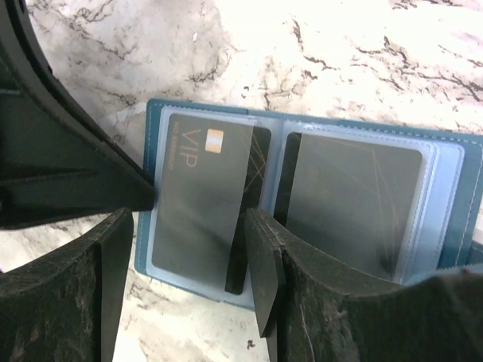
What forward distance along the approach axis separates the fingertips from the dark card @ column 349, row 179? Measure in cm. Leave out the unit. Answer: 1.0
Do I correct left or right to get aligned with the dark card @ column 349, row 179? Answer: right
